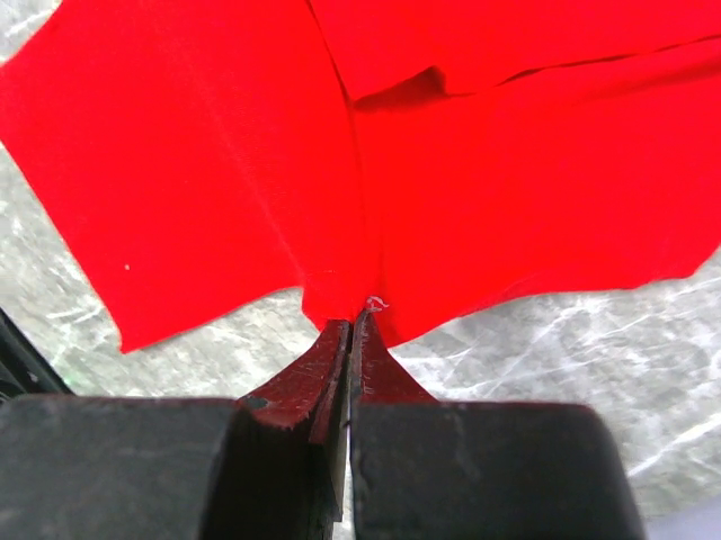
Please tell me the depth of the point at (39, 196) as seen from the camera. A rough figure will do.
Somewhere near 242 mm.
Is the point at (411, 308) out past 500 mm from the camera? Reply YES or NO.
NO
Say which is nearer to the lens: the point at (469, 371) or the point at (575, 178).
That's the point at (575, 178).
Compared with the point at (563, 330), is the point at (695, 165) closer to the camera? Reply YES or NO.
YES
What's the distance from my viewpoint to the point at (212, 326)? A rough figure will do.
Roughly 248 mm from the viewpoint.
